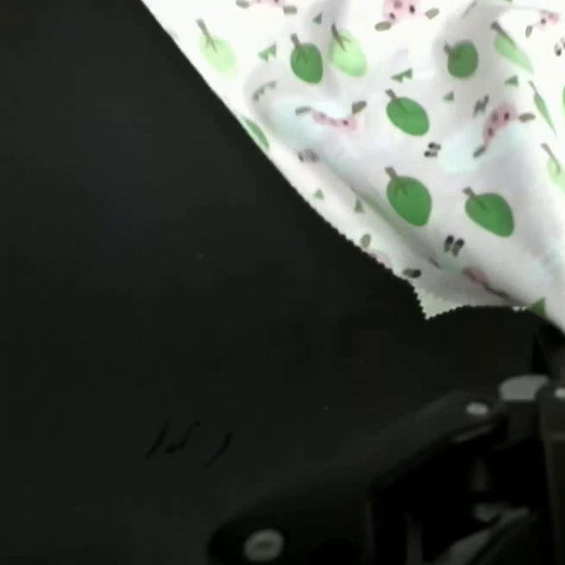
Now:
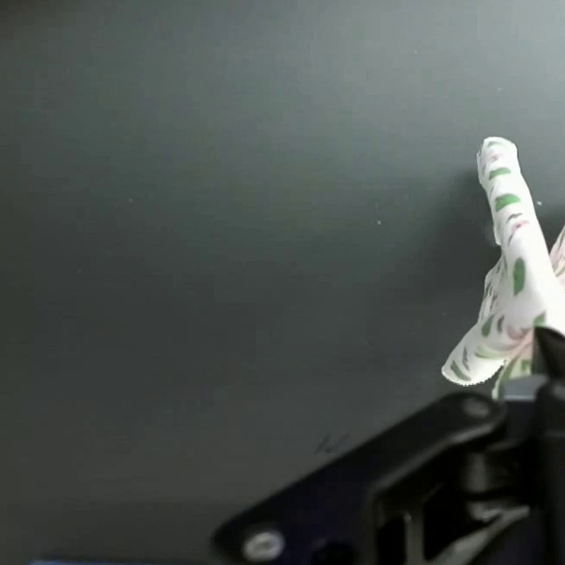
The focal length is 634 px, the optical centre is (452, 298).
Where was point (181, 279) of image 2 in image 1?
out of view
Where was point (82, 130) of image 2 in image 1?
out of view
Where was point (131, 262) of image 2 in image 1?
out of view
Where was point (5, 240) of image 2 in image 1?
out of view
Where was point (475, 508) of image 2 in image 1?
on the gripper
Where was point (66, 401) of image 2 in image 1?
out of view
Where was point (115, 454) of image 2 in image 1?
out of view
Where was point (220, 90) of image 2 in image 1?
out of view
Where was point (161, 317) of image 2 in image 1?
out of view
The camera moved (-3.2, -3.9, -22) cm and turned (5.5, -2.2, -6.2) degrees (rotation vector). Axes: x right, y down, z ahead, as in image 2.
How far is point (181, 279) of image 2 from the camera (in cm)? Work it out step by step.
In image 1: out of view, so can't triangulate
Depth by eye ≈ 49.5 cm
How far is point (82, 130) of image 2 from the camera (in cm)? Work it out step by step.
In image 1: out of view, so can't triangulate
Depth by eye ≈ 47.2 cm
